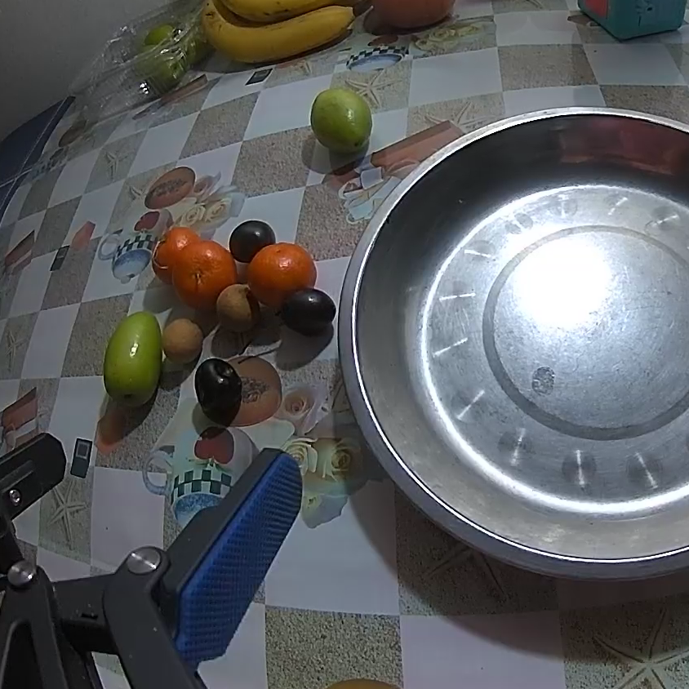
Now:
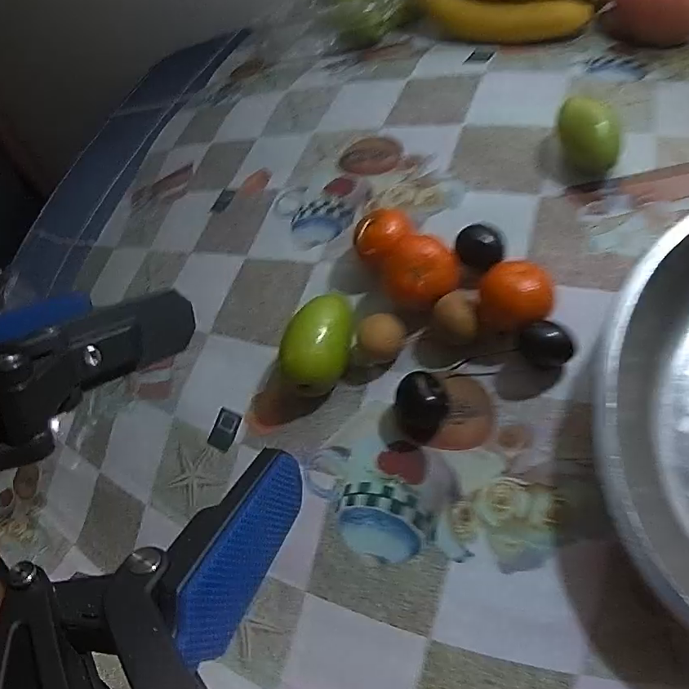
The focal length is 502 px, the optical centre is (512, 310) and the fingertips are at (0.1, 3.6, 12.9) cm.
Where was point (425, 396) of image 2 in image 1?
[216, 379]
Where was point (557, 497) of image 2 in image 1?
[341, 447]
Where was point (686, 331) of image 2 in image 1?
[437, 270]
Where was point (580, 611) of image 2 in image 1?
[383, 551]
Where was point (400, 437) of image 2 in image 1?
[208, 424]
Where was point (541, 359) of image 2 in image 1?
[305, 324]
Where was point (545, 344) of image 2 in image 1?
[306, 310]
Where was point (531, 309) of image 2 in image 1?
[288, 282]
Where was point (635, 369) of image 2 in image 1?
[382, 313]
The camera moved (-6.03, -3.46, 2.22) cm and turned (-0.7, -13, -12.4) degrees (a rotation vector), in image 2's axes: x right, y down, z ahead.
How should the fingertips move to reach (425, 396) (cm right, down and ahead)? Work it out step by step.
In image 1: (216, 379)
Lens distortion: too large to triangulate
Depth ≈ 22.4 cm
Right of the camera = (x − centre x) × depth / focal length = (425 − 512) × 22.4 / 502 = -3.9 cm
Down from the camera = (y − centre y) × depth / focal length = (396 − 310) × 22.4 / 502 = 3.8 cm
From the fingertips = (right, down, depth) − fingertips = (-3.9, 3.8, 22.4) − (0.1, 3.6, 12.9) = (-4.0, 0.2, 9.5) cm
Between the fingers? no
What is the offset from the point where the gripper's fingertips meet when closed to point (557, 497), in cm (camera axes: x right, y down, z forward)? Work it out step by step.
In image 1: (341, 447)
Lens distortion: too large to triangulate
Depth ≈ 21.1 cm
Right of the camera ≈ 2.0 cm
Down from the camera ≈ 8.3 cm
From the fingertips = (right, down, depth) − fingertips = (2.0, 8.3, 21.1) − (0.1, 3.6, 12.9) = (1.9, 4.7, 8.2) cm
Between the fingers? no
